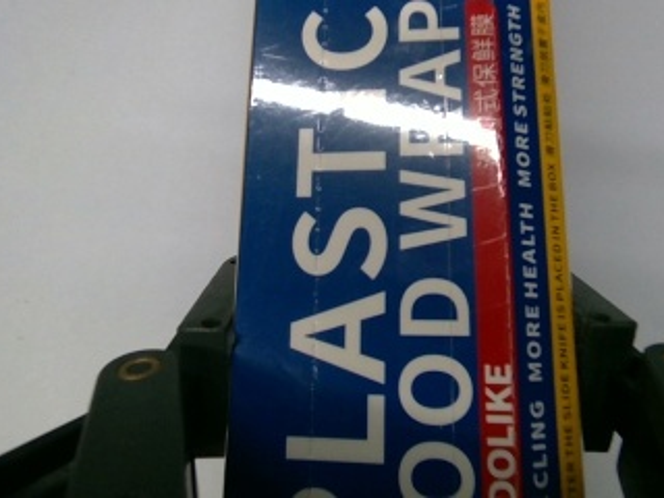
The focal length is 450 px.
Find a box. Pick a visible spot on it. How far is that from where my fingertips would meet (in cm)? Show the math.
Where the fingertips would meet: pixel (383, 275), depth: about 11.2 cm
Box: pixel (384, 206), depth: about 7.4 cm
Ahead = object depth - fingertip depth = 7.4 - 11.2 = -3.8 cm
Right of the fingertips: about -0.3 cm
Down from the fingertips: about -1.3 cm
Total distance = sqrt(ahead^2 + right^2 + down^2) = sqrt((-3.8)^2 + (-0.3)^2 + (-1.3)^2) = 4.0 cm
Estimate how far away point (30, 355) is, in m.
0.168
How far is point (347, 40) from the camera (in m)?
0.081
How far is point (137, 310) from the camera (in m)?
0.166
